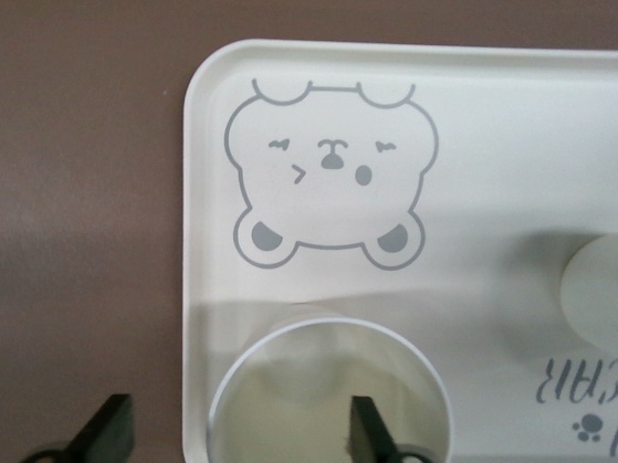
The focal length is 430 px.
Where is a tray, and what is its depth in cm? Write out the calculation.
Pixel: (415, 190)
Edge pixels: (184, 272), (561, 274)
Span in pixels = sqrt((561 - 184)^2 + (274 - 272)^2) = 377 px
Real span ≈ 18.9 cm
Depth = focal length * real span / span in pixels = 430 * 18.9 / 377 = 21.6 cm
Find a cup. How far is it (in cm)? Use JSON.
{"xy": [280, 461], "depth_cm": 16.7}
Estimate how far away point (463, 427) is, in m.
0.219
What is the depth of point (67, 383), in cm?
21.4
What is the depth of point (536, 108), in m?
0.208
